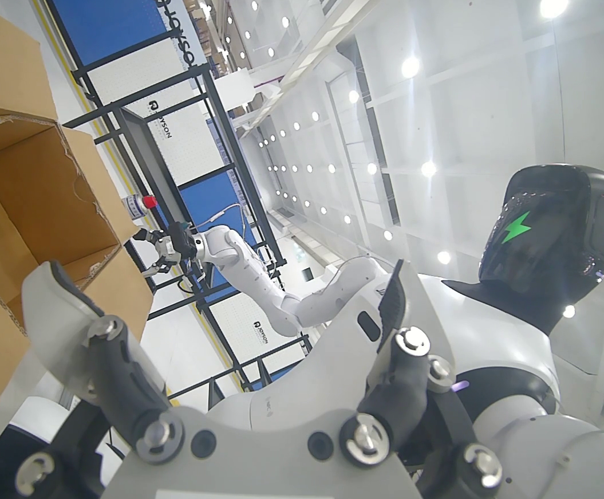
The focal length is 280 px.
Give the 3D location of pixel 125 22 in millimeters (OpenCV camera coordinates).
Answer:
(-1686, -2213, 2318)

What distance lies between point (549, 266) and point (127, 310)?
0.646 metres

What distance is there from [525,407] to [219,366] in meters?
3.363

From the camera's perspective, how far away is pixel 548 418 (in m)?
0.288

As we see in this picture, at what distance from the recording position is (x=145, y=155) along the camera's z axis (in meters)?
0.969

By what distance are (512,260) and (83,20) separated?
371.2cm

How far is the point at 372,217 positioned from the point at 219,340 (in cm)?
464.9

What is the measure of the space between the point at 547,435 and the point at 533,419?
3.2 centimetres

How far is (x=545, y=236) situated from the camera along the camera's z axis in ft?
1.446

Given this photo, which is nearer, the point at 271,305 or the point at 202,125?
the point at 271,305

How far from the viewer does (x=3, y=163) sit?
36.7 centimetres

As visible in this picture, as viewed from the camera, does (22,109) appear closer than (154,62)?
Yes

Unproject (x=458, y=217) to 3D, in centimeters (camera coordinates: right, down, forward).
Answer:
(274.0, -55.4, 515.4)

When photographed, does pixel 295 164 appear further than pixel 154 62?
Yes

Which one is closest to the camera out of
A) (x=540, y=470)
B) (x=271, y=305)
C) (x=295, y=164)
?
(x=540, y=470)

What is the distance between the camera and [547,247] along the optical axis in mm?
439

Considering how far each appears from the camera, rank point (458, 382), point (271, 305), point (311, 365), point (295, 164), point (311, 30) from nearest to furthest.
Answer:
point (458, 382)
point (311, 365)
point (271, 305)
point (311, 30)
point (295, 164)

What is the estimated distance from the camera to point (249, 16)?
6.102m

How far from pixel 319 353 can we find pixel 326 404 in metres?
0.097

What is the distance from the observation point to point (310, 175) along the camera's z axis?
289.46 inches

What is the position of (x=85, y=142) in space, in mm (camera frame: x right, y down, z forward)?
(-412, -207, 461)

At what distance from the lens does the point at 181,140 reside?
282.7cm

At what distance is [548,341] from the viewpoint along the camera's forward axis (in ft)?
1.422
